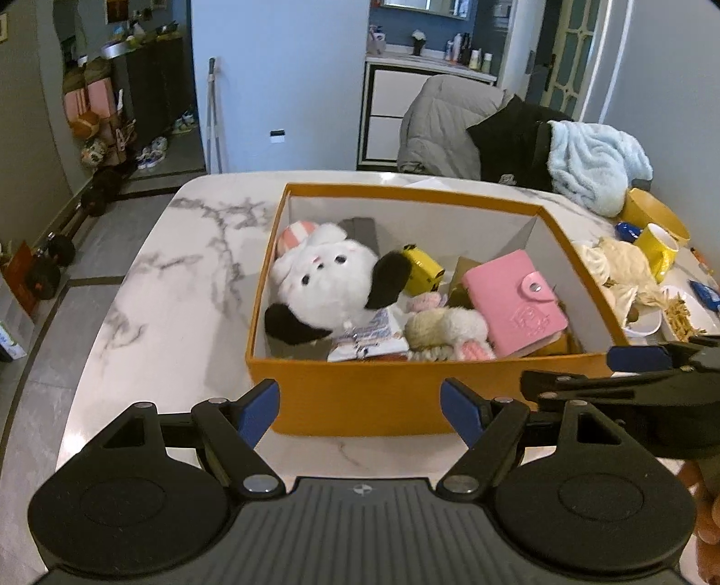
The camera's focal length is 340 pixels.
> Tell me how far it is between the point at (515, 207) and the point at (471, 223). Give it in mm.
approximately 53 millimeters
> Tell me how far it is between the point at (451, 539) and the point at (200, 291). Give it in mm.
approximately 340 millimeters
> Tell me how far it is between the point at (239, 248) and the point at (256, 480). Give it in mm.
approximately 351 millimeters
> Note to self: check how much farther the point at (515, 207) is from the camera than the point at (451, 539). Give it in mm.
approximately 289 millimeters
